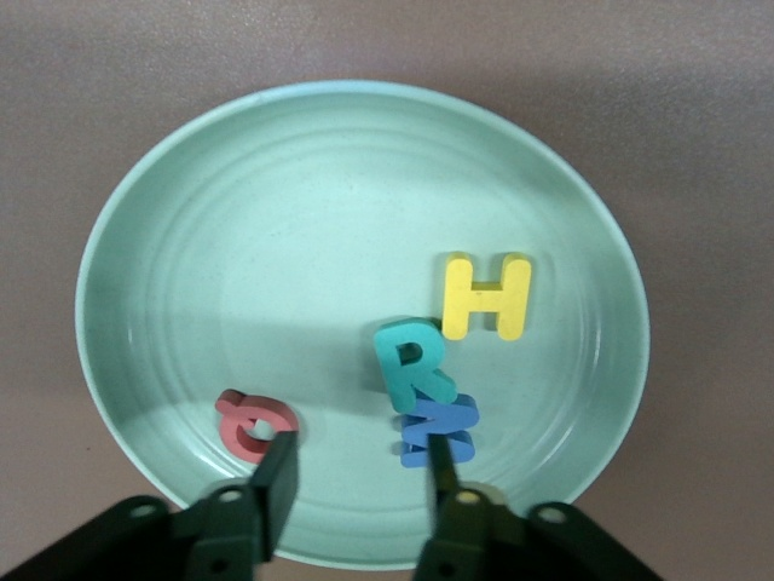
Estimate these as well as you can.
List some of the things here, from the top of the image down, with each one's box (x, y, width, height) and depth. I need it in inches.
1. light green plate: [76, 81, 573, 489]; 6.7 in
2. yellow letter H: [441, 252, 90, 88]; 6.6 in

